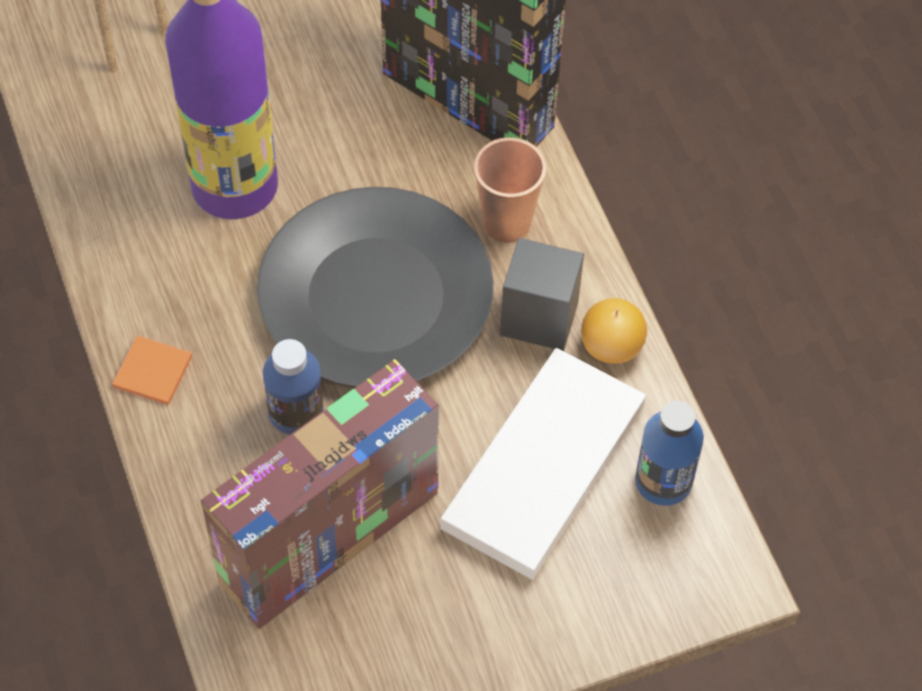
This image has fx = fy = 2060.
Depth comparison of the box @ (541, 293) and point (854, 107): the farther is point (854, 107).
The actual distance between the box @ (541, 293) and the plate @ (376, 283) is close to 0.19 m.
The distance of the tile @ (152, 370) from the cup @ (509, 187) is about 0.39 m.
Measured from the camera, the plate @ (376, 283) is 2.01 m away.
